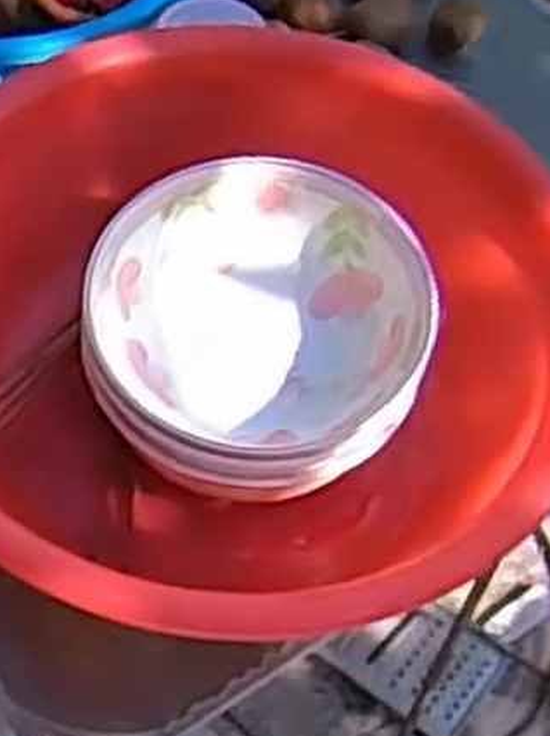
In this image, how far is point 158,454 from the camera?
650mm

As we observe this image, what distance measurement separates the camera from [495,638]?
111.9 cm

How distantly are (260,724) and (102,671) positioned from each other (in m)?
0.444

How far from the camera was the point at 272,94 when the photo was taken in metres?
0.742

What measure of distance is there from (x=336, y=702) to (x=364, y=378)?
19.06 inches

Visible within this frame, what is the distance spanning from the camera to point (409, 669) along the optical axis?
1.100 m

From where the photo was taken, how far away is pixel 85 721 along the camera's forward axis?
2.116ft

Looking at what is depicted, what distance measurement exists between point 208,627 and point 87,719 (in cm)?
12.5

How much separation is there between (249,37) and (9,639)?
361 millimetres

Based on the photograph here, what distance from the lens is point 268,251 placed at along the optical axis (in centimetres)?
73.1

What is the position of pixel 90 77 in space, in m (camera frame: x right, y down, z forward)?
(-0.104, -0.164, 0.741)

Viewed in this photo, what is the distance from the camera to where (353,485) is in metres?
0.730

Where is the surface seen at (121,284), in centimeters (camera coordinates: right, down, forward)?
(-8.1, -4.4, 69.1)

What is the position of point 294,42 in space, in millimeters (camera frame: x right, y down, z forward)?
(10, -181, 745)

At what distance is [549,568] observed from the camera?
1.166 m

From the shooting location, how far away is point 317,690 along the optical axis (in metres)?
1.099
